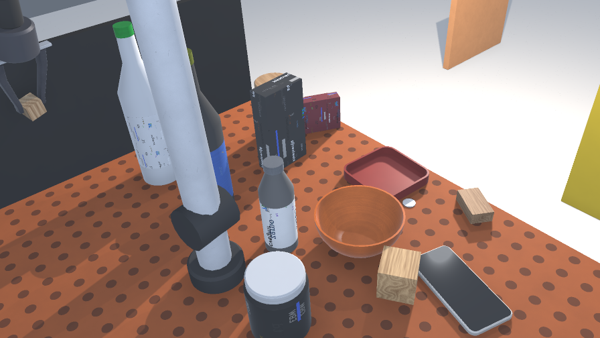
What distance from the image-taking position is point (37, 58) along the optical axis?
3.132ft

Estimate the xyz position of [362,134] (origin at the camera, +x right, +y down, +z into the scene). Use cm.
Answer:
(13.2, -7.2, 106.0)

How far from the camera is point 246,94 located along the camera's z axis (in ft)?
4.527

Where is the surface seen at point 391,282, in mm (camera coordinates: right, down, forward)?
(126, 156, 695)

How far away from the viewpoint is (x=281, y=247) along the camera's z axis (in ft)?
2.590

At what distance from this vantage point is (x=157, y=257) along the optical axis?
0.810m

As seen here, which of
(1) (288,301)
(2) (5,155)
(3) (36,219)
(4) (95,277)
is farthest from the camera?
(2) (5,155)

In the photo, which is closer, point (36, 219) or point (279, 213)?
point (279, 213)

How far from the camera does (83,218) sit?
89.5 cm

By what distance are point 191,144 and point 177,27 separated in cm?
14.0

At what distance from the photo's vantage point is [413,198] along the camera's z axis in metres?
0.890

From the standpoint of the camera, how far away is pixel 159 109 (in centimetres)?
58.5

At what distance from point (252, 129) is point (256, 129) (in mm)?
169

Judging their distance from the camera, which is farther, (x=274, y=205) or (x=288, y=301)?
(x=274, y=205)

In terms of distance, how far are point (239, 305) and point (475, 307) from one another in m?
0.329

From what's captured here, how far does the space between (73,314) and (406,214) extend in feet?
1.768

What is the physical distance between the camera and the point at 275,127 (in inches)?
36.00
